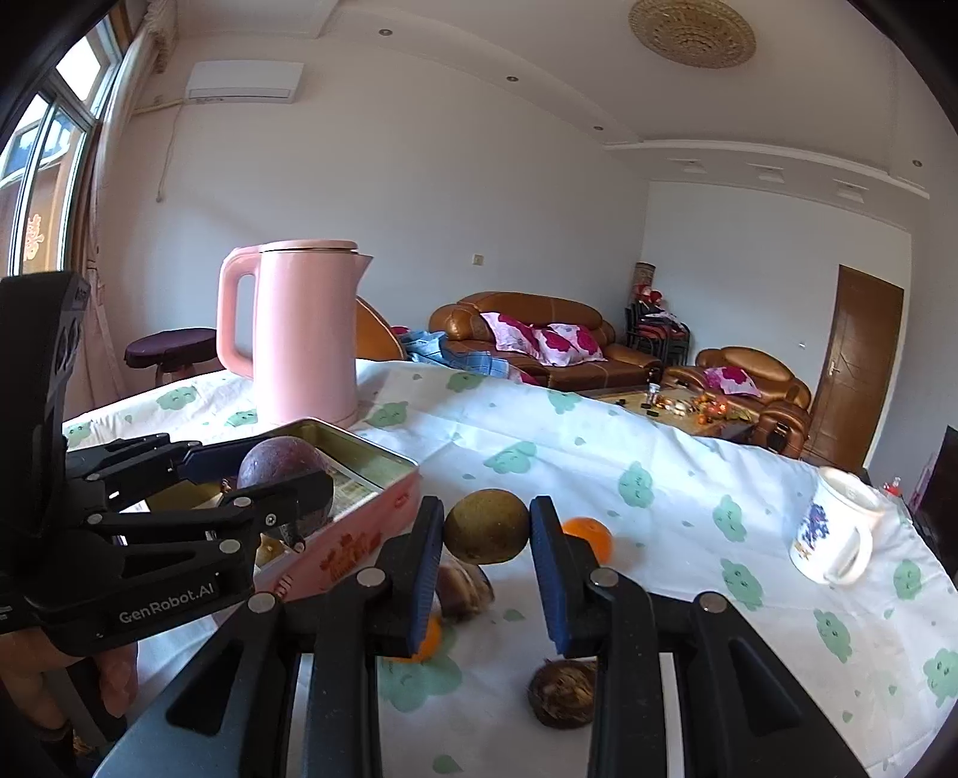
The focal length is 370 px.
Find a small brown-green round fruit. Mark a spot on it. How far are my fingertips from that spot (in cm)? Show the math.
Where the fingertips would meet: at (486, 513), depth ~ 12.9 cm
Small brown-green round fruit: at (487, 528), depth ~ 11.1 cm
Ahead = object depth - fingertip depth = 11.1 - 12.9 = -1.8 cm
Right of the fingertips ~ 0.0 cm
Down from the fingertips ~ 0.0 cm
Total distance = sqrt(ahead**2 + right**2 + down**2) = sqrt((-1.8)**2 + 0.0**2 + 0.0**2) = 1.8 cm
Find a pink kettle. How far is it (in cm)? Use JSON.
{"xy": [300, 368], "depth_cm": 38.0}
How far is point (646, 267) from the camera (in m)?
4.156
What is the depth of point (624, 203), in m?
3.741
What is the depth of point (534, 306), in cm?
310.9
